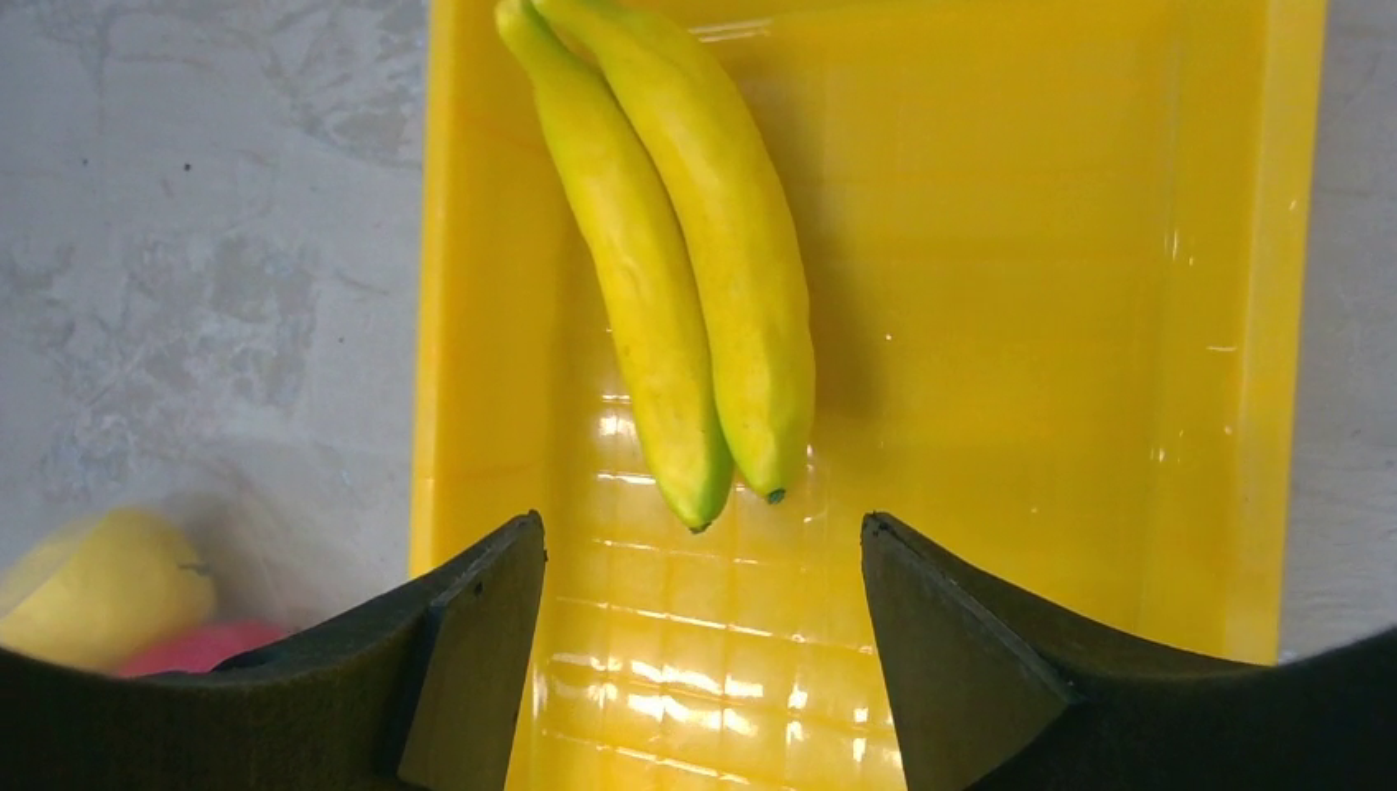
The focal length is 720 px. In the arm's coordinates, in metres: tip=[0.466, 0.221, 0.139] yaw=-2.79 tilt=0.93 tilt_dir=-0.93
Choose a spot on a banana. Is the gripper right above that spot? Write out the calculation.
Banana: at (613, 188)
Where the gripper would land: (819, 498)
Error right in the picture ≈ -0.060 m
Error up in the picture ≈ 0.105 m
Picture right, in the arm's axes = (cos(yaw), sin(yaw)) = (cos(-2.79), sin(-2.79)) = (-0.939, -0.344)
Picture up, in the arm's axes = (-sin(yaw), cos(yaw)) = (0.344, -0.939)
Move = error right * picture right + error up * picture up = -0.060 * (-0.939, -0.344) + 0.105 * (0.344, -0.939) = (0.092, -0.078) m
Goal = tip + move = (0.466, 0.221) + (0.092, -0.078) = (0.558, 0.143) m
Distance to move = sqrt(0.092^2 + (-0.078)^2) = 0.121 m
Lined up (within 0.02 m)? 0.121 >= 0.02, so no
